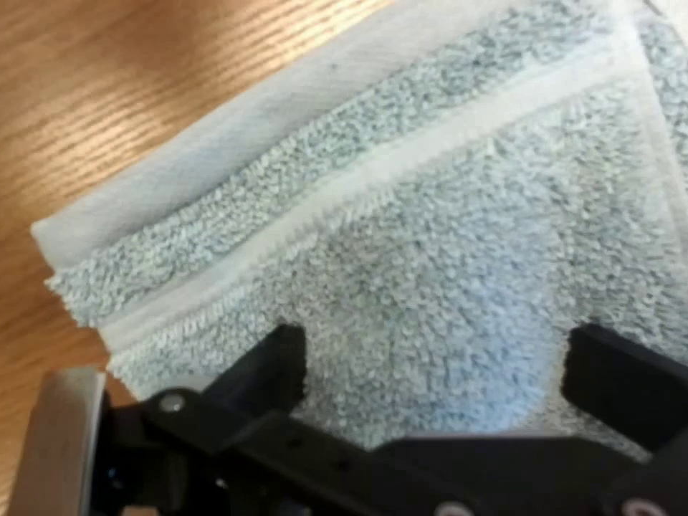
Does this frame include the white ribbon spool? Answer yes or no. No.
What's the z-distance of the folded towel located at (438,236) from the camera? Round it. It's about 15 centimeters away.
